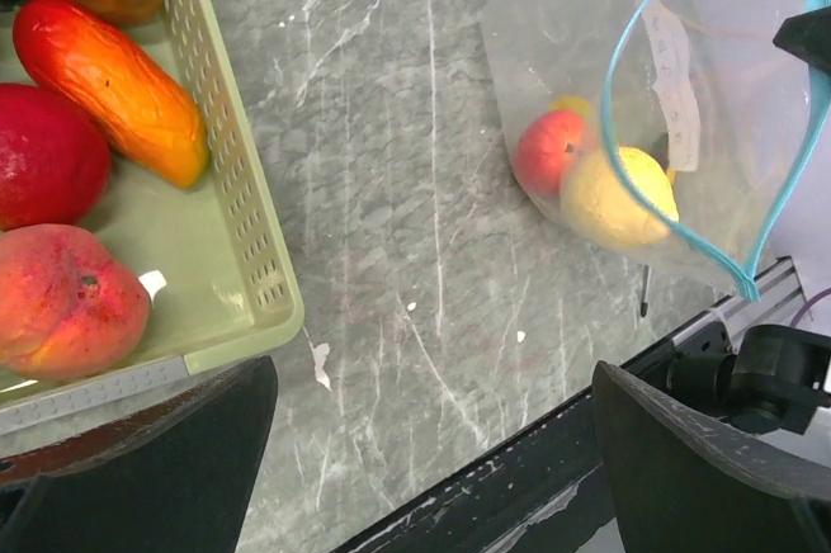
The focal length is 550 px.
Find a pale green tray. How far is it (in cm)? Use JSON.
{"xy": [236, 216], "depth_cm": 33.6}
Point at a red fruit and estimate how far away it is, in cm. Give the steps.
Position in the image: (14, 152)
Edges: (9, 82), (23, 226)
Size in the image = √((23 − 9)² + (226 − 82)²) = 145 px
True size ≈ 6.9 cm
Depth = focal length × true size / size in the image = 550 × 6.9 / 145 = 26.2 cm
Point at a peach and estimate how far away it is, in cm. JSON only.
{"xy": [43, 302], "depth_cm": 24.5}
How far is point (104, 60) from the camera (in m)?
0.290
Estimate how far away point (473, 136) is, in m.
0.475
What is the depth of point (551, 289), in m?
0.502
